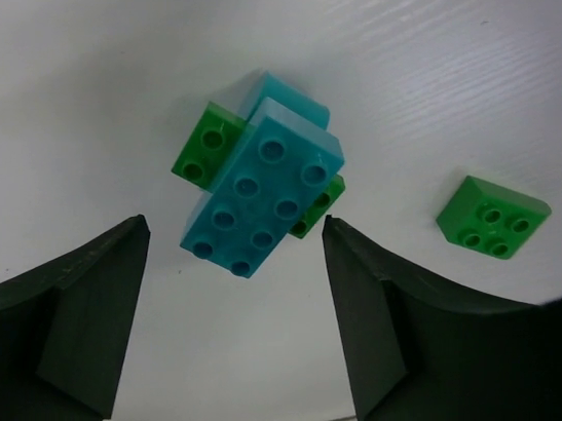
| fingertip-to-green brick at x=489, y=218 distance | 13 cm |
